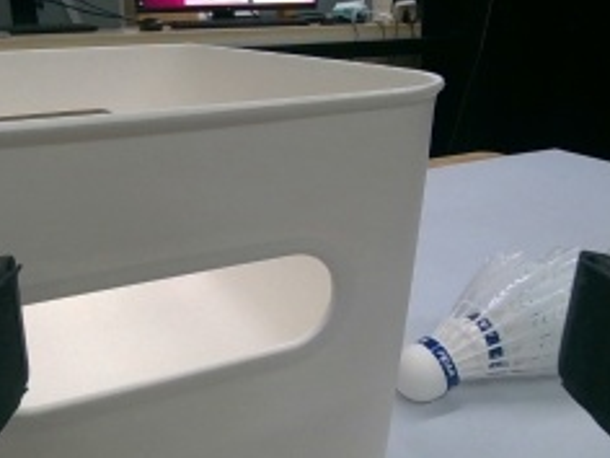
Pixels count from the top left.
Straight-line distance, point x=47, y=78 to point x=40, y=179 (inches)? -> Approx. 10.0 inches.
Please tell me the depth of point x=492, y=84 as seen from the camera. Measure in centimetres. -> Approx. 153.4 centimetres.
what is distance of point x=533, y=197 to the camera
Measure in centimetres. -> Approx. 54.9 centimetres.
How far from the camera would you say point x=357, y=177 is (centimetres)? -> Approx. 13.8 centimetres.
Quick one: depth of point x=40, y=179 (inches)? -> Approx. 4.0 inches.
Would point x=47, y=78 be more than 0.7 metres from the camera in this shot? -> No.
